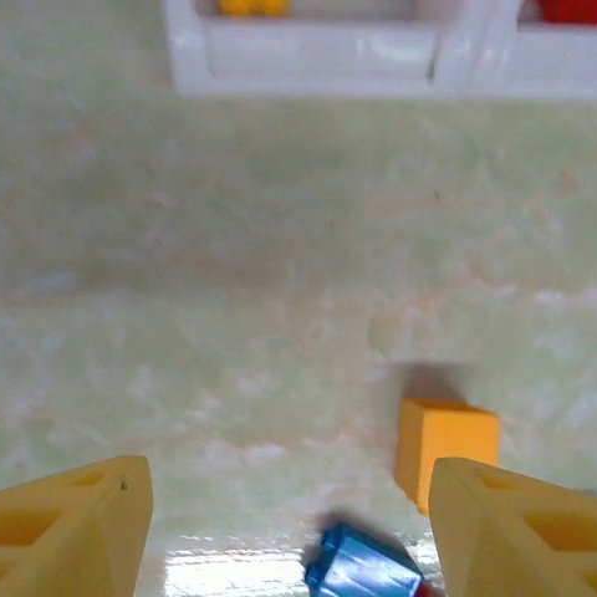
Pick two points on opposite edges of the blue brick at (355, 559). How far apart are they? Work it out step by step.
Real span ≈ 4.2 cm
Edges: (314, 559), (411, 559)
Apparent span = 411 − 314 = 97 px
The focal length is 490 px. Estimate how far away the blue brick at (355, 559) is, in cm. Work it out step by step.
Distance from the camera = focal length × real span / apparent span = 490 × 4.2 / 97 = 21.2 cm
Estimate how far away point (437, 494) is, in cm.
9.0
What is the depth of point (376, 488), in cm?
22.2
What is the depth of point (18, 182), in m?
0.221
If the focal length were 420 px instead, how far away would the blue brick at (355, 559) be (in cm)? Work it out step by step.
Distance from the camera = focal length × real span / apparent span = 420 × 4.2 / 97 = 18.2 cm
